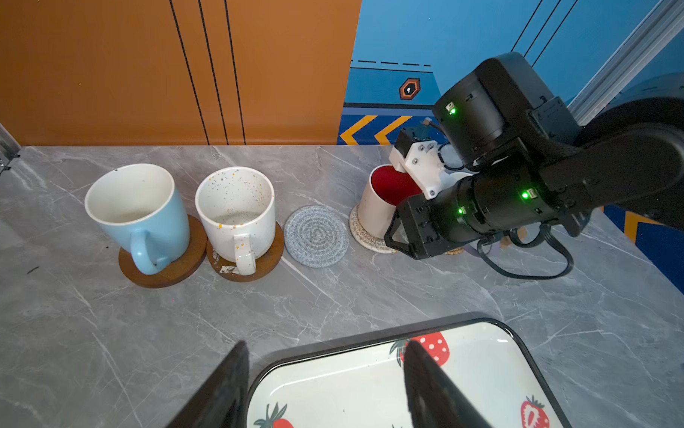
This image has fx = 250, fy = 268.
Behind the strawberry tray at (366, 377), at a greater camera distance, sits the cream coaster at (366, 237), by 11.3 centimeters.
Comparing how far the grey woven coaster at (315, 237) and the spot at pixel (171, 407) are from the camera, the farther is the grey woven coaster at (315, 237).
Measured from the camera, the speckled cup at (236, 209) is 36.3 centimeters away.
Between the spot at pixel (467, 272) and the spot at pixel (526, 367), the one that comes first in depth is the spot at pixel (526, 367).
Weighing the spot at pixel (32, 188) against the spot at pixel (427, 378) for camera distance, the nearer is the spot at pixel (427, 378).
